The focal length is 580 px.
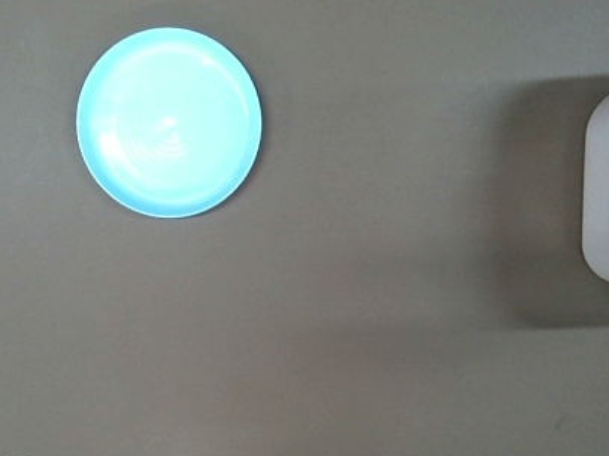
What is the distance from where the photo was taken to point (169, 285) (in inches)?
23.68

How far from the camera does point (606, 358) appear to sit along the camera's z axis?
25.51 inches

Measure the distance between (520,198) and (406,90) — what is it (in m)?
0.16

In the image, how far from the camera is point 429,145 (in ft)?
2.02

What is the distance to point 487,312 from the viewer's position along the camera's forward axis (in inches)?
24.93

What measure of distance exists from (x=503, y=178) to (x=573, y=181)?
73mm

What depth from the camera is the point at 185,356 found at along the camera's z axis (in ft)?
1.99

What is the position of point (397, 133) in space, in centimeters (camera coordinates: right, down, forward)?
(9.3, -9.5, 61.3)

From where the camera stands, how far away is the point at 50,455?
60.1 cm

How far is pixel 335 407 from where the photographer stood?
625 mm

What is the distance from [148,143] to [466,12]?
0.34 m

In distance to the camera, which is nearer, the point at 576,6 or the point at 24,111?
the point at 24,111

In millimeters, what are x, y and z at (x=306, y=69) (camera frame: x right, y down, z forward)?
(0, -159, 601)

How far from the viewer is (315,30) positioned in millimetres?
599

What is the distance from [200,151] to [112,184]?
0.10 meters

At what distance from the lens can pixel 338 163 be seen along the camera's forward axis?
0.61 metres

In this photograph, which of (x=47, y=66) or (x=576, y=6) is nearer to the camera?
(x=47, y=66)

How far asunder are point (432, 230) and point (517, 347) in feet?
0.52

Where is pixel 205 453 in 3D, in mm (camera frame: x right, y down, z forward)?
(-110, 251, 616)

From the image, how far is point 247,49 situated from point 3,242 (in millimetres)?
323

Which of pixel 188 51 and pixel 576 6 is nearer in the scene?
pixel 188 51
